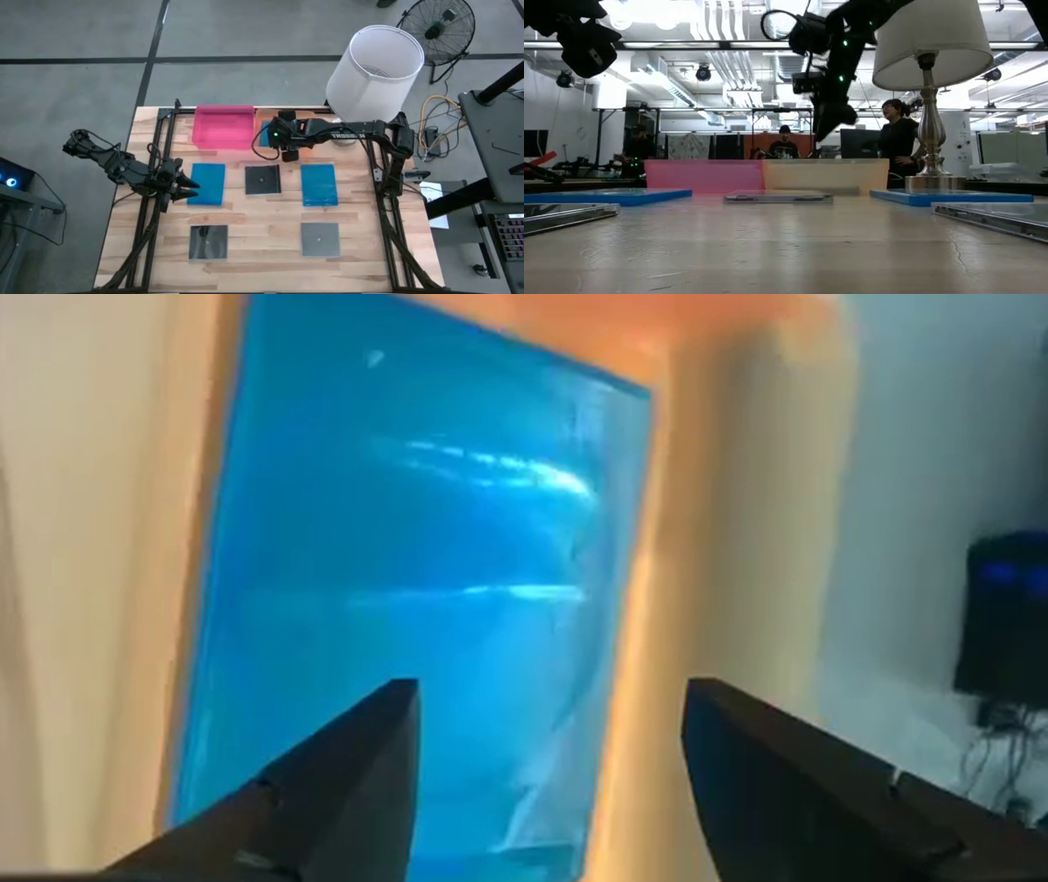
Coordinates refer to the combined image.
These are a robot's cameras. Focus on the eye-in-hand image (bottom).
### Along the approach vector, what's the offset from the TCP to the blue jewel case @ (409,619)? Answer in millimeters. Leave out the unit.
108

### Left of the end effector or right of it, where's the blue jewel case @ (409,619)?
left

